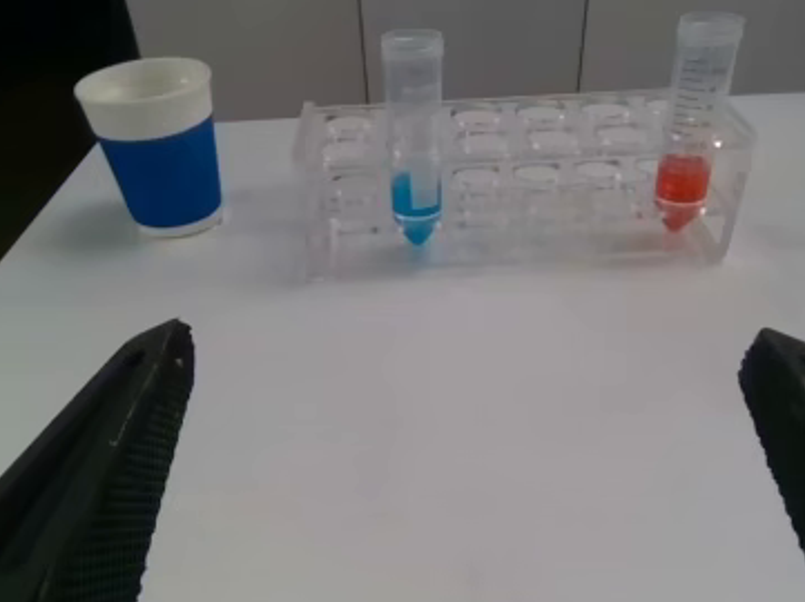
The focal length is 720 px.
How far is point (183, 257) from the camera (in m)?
0.444
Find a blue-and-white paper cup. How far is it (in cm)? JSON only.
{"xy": [148, 101], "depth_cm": 39.5}
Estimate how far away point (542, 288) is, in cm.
39.6
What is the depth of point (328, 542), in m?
0.276
